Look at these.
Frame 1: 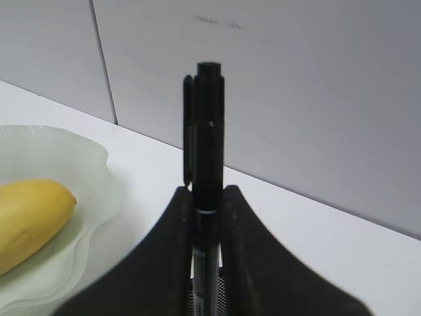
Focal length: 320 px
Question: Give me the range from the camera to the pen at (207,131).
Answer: 10.2 cm

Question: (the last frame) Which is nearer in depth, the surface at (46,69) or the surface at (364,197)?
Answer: the surface at (364,197)

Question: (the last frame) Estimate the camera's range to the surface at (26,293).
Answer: 23.8 cm

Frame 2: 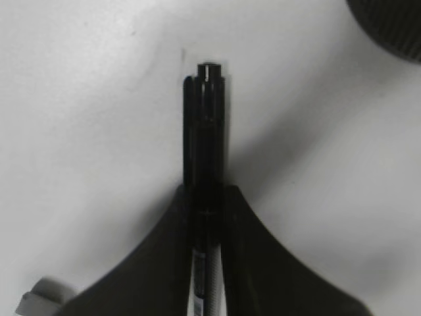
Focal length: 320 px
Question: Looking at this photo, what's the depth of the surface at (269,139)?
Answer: 10.2 cm

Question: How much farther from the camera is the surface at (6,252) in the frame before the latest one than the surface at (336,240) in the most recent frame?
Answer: 11.8 cm

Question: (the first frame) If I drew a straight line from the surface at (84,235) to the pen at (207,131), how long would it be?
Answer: 21.1 cm

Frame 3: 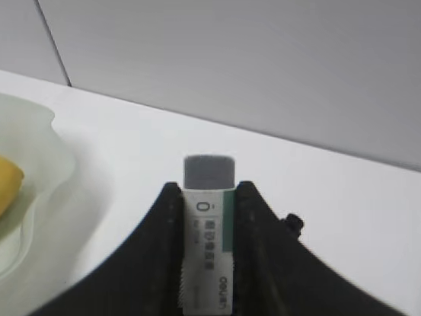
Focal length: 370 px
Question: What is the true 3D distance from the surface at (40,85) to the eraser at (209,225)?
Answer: 34.8 cm

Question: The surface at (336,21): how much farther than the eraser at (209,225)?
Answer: 12.0 cm

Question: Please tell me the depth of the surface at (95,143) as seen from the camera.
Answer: 33.2 cm

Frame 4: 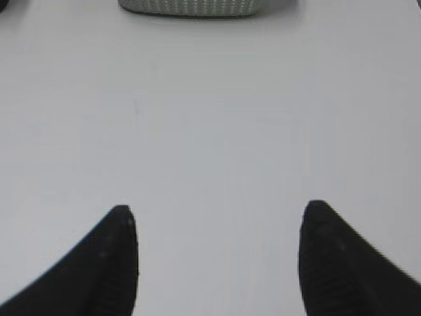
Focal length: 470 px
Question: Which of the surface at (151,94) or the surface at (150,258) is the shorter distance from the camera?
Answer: the surface at (150,258)

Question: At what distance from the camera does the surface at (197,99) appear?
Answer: 43.9 cm

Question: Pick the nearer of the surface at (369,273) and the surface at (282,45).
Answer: the surface at (369,273)

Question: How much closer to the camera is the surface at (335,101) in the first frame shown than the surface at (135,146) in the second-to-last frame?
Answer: 7.5 cm

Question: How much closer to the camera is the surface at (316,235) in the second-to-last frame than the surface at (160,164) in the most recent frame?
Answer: 13.6 cm

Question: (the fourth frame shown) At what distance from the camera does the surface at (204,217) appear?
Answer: 36.6 cm

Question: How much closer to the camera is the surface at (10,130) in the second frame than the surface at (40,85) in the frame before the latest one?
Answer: 29.4 cm

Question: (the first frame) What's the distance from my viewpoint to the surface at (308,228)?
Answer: 29.6 cm

